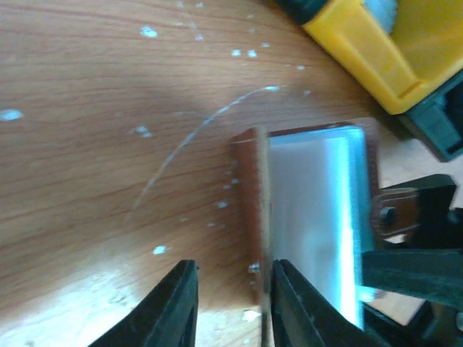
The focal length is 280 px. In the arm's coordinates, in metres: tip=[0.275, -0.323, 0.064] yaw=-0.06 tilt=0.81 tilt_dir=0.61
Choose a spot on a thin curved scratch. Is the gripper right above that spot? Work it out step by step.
Thin curved scratch: pixel (273, 88)
Spot straight below the gripper: (165, 250)
Error right in the image ≈ 0.073 m
Error up in the image ≈ 0.092 m
Image right, in the arm's axes = (cos(yaw), sin(yaw)) = (cos(-0.06), sin(-0.06)) = (0.998, -0.060)
Image up, in the arm's axes = (-sin(yaw), cos(yaw)) = (0.060, 0.998)
Move = error right * image right + error up * image up = 0.073 * (0.998, -0.060) + 0.092 * (0.060, 0.998) = (0.078, 0.087) m
Target = tip + move = (0.275, -0.323) + (0.078, 0.087) = (0.353, -0.236) m
Distance to move = sqrt(0.078^2 + 0.087^2) = 0.117 m
Lined up (within 0.02 m)? 0.117 >= 0.02, so no
